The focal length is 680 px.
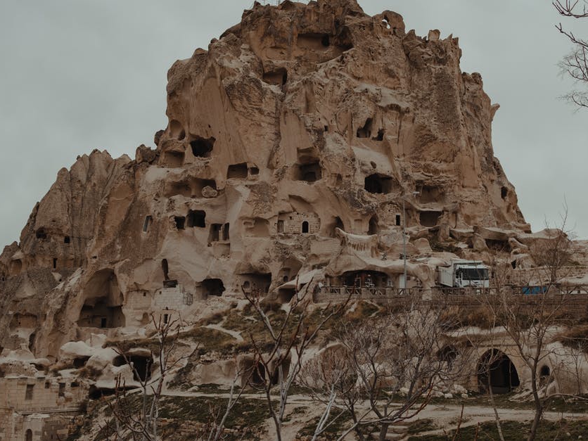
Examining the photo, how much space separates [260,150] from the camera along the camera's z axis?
52945mm

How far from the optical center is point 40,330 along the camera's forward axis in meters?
55.0

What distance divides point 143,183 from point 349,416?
121ft

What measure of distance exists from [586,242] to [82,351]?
3408 centimetres

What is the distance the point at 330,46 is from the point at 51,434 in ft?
131

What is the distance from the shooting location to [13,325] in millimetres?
57634

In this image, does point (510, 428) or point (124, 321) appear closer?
point (510, 428)

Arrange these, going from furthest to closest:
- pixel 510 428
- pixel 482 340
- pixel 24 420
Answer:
pixel 24 420 → pixel 482 340 → pixel 510 428

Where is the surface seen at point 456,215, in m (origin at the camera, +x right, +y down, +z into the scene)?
(12.58, -0.38, 52.33)

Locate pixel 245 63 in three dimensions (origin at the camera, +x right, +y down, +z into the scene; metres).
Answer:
(-3.93, -12.64, 55.11)

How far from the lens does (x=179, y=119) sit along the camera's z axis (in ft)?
187

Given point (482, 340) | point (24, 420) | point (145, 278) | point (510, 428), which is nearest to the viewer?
point (510, 428)

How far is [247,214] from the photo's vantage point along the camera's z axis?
50249mm

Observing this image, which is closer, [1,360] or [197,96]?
[1,360]

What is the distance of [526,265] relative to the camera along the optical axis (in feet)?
136

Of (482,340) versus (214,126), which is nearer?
(482,340)

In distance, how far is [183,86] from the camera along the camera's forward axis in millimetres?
56329

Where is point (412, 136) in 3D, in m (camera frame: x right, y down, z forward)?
(9.69, -6.84, 55.48)

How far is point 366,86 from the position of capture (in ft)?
182

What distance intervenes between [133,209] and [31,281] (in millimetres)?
13086

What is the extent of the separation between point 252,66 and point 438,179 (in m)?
17.7

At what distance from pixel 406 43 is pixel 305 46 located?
894 centimetres

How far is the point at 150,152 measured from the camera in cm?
5701
